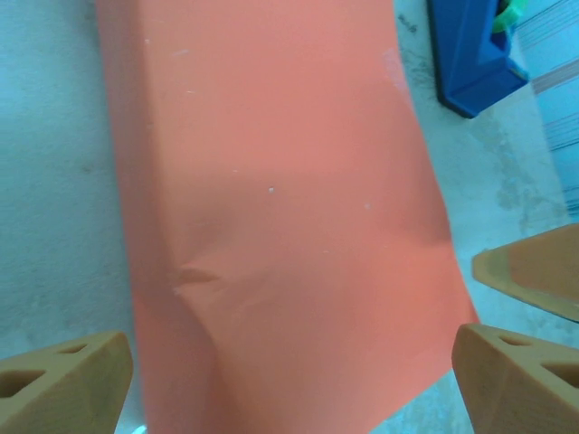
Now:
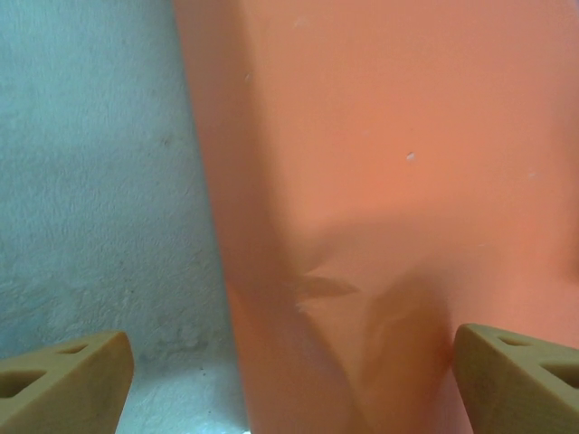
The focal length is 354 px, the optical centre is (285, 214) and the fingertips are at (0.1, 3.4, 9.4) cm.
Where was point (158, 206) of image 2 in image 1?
[75, 223]
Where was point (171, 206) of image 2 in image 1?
[87, 224]
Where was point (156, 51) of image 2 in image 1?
[83, 96]
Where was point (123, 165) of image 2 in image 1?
[44, 187]
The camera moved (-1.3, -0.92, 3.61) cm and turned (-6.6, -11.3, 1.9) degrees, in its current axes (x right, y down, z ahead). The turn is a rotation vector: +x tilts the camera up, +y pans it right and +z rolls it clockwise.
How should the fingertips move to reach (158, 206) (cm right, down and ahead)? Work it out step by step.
Match in image 1: (75, 223)
Lens distortion: small
Corrected for the turn = (75, 223) rotated by (6.6, 11.3, -1.9) degrees = (160, 188)
Parallax in y = 188 − 206 = -18 px
Pixels from centre = 188 − 214 = -26 px
Depth = (focal length × move down − pixels from centre × move ahead) ÷ parallax = (354 × (-0.92) − (-26) × 3.61) ÷ (-18) = (-325.68 − (-93.86)) ÷ (-18) = -231.82 ÷ (-18) = 12.9 cm
Right of the camera = (x − centre x) × depth ÷ focal length = (158 − 285) × 12.9 ÷ 354 = -4.6 cm
Down from the camera = (y − centre y) × depth ÷ focal length = (206 − 214) × 12.9 ÷ 354 = -0.3 cm
Offset = (right, down, depth) − fingertips = (-4.6, -0.3, 12.9) − (0.1, 3.4, 9.4) = (-4.7, -3.7, 3.5) cm
Between the fingers? no
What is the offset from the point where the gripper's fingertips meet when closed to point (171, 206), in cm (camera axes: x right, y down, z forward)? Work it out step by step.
Match in image 1: (87, 224)
Lens distortion: small
Corrected for the turn = (87, 224) rotated by (6.6, 11.3, -1.9) degrees = (170, 189)
Parallax in y = 189 − 206 = -17 px
Pixels from centre = 189 − 214 = -25 px
Depth = (focal length × move down − pixels from centre × move ahead) ÷ parallax = (354 × (-0.92) − (-25) × 3.61) ÷ (-17) = (-325.68 − (-90.25)) ÷ (-17) = -235.43 ÷ (-17) = 13.8 cm
Right of the camera = (x − centre x) × depth ÷ focal length = (171 − 285) × 13.8 ÷ 354 = -4.4 cm
Down from the camera = (y − centre y) × depth ÷ focal length = (206 − 214) × 13.8 ÷ 354 = -0.3 cm
Offset = (right, down, depth) − fingertips = (-4.4, -0.3, 13.8) − (0.1, 3.4, 9.4) = (-4.5, -3.7, 4.4) cm
Between the fingers? no
